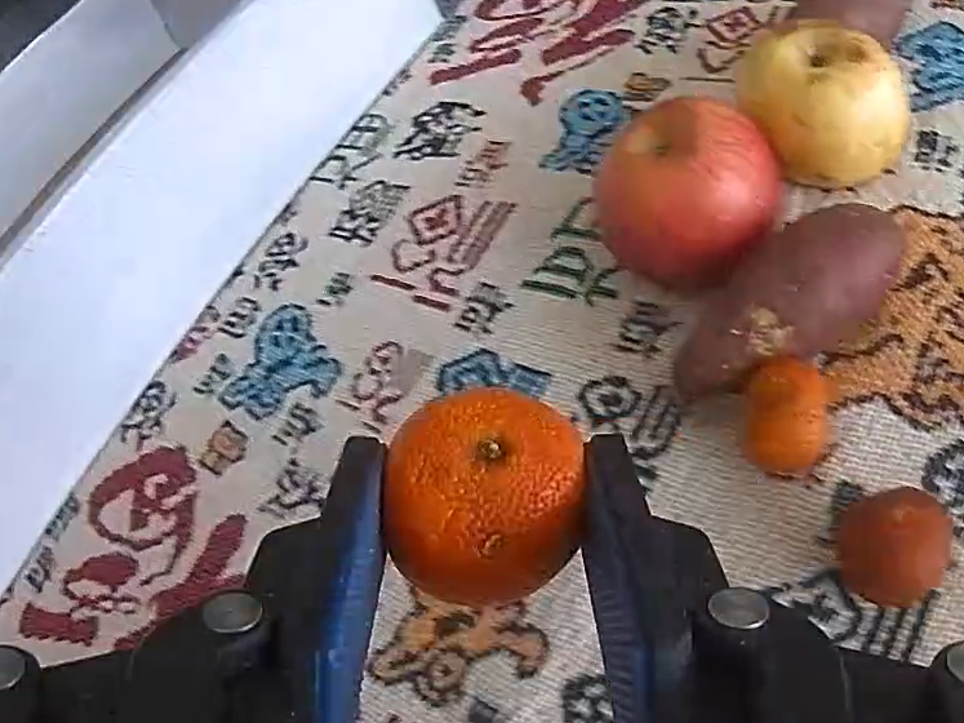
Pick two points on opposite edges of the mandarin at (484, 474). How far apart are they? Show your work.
Real size ≈ 3.3 cm
Opposite edges: (484, 387), (484, 607)
Size in the image = 607 - 387 = 220 px
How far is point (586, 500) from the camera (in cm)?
10.5
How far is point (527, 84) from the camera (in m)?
0.411
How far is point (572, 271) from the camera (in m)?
0.311
